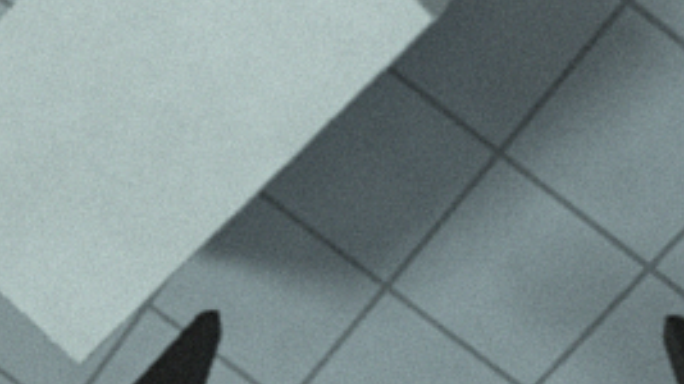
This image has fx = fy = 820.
Q1. Given 8 cm, is the surface at 162,305 nearer the camera than that? Write 1 for yes and 0 for no.
A1. 0

Q2. Which object, the surface at 482,111 or the block near 167,65, has more distance to the camera?
A2. surface at 482,111

Q3. In the actual world, the surface at 1,149 is how far from the block near 167,65 (cm)? Number only.
A3. 2.9

Q4. Which one is more distant from the lens: the surface at 293,195 or the surface at 37,131?
A4. surface at 293,195

Q5. The surface at 67,303 from the surface at 534,124, distance (cm)? Number only.
A5. 8.3

